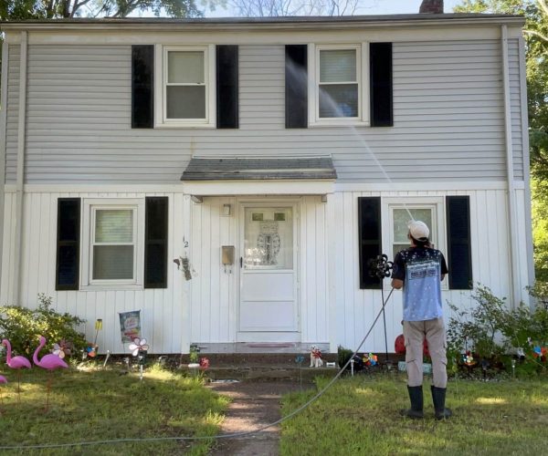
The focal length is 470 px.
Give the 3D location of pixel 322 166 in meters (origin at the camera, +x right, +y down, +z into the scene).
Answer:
(0.69, -0.87, 6.70)

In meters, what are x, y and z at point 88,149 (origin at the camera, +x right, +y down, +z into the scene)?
(-2.85, -1.21, 7.27)

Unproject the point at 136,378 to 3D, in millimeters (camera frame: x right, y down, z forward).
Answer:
(-1707, 1878, 5879)

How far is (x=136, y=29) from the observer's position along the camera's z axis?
7.26 m

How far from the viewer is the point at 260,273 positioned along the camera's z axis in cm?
718

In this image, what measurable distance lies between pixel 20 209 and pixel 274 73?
437 cm

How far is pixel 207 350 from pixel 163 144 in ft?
10.4

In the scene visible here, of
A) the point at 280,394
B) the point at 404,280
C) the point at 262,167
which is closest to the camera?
the point at 404,280

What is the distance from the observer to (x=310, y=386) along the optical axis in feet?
18.8

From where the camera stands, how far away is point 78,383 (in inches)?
221

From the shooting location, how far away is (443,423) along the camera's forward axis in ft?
14.0

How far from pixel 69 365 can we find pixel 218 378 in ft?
6.92

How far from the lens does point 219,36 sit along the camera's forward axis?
7348 mm

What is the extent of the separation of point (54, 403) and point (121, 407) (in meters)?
0.73

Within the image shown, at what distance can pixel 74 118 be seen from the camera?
729cm

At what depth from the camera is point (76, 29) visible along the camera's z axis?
726cm

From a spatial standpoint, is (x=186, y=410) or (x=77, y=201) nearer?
(x=186, y=410)

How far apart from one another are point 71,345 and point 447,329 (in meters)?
5.32

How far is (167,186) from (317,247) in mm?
2466

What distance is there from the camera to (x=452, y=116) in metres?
7.24

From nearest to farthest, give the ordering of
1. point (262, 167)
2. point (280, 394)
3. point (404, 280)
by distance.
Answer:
point (404, 280) < point (280, 394) < point (262, 167)

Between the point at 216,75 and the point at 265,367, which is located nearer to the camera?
the point at 265,367
